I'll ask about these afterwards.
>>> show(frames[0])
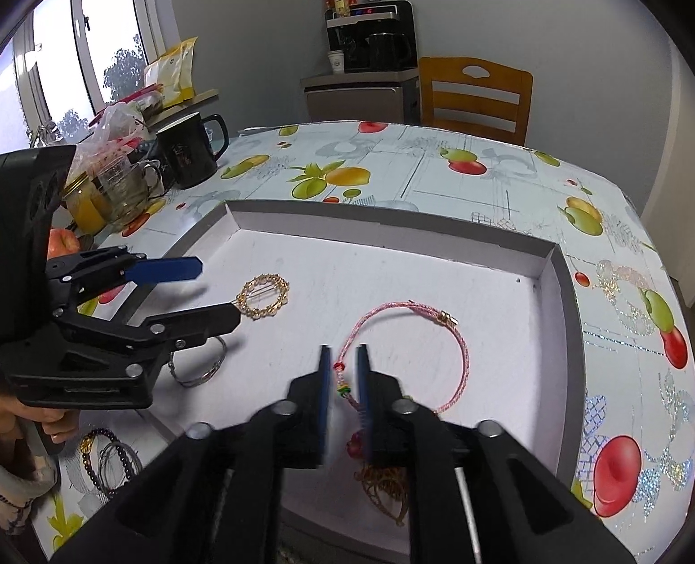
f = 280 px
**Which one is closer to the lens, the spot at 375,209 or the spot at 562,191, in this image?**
The spot at 375,209, by the look of it.

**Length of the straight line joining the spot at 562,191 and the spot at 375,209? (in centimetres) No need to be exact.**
About 28 centimetres apart.

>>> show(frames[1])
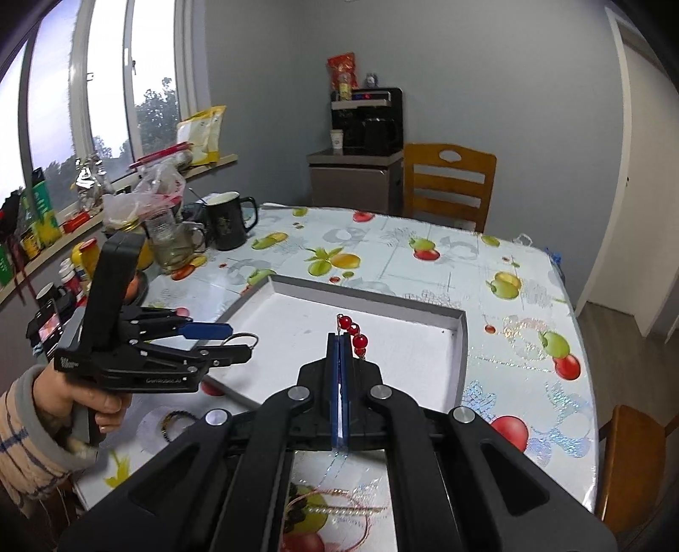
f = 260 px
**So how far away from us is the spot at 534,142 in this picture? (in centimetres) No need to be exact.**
The spot at 534,142 sits about 87 centimetres away.

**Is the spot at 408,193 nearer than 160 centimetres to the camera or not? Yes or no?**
yes

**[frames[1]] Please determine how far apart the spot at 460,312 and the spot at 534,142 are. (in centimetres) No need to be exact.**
Around 122 centimetres.

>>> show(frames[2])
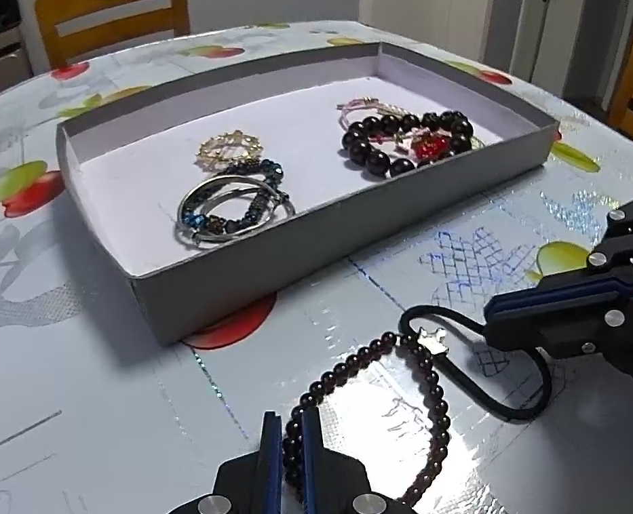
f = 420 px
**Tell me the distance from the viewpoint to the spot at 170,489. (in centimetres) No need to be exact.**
Looks like 11 centimetres.

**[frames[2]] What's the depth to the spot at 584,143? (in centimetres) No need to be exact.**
33 centimetres from the camera.

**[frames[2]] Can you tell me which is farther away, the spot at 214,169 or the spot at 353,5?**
The spot at 353,5 is deeper.

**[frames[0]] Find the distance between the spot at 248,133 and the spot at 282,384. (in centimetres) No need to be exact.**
Somewhere around 60 centimetres.

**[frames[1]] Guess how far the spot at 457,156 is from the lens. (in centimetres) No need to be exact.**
The depth is 99 centimetres.

